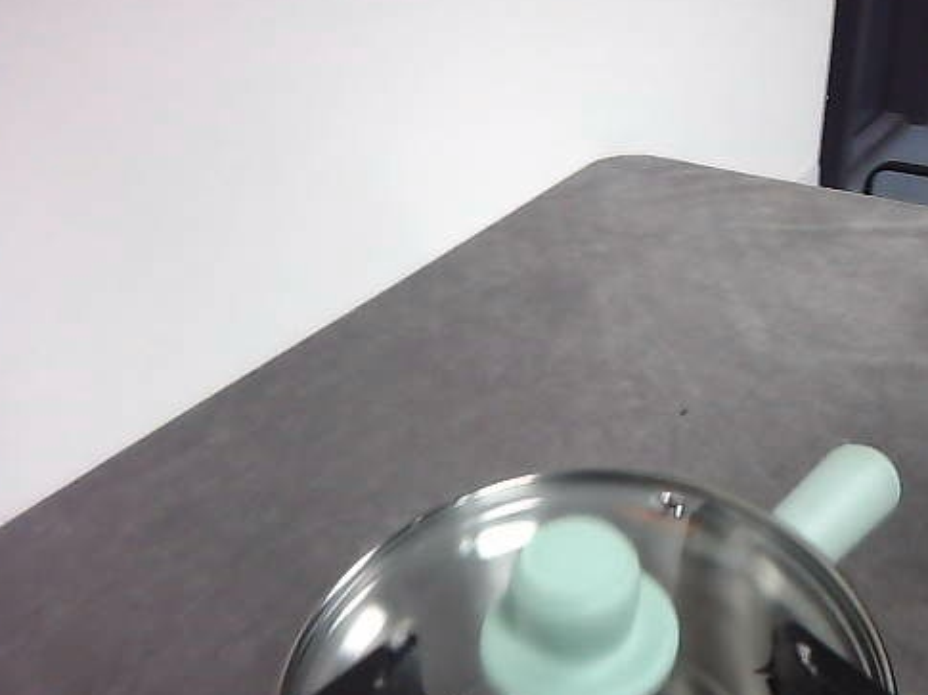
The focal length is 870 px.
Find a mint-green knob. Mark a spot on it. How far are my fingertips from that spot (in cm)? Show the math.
Where the fingertips would meet: pixel (602, 655), depth ≈ 12.3 cm
Mint-green knob: pixel (578, 638), depth ≈ 20.1 cm
Ahead = object depth - fingertip depth = 20.1 - 12.3 = 7.8 cm
Right of the fingertips ≈ -0.5 cm
Down from the fingertips ≈ 1.5 cm
Straight-line distance = sqrt(ahead^2 + right^2 + down^2) = sqrt(7.8^2 + (-0.5)^2 + 1.5^2) = 8.0 cm
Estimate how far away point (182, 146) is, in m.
0.527
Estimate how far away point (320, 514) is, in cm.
49.5
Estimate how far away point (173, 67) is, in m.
0.509
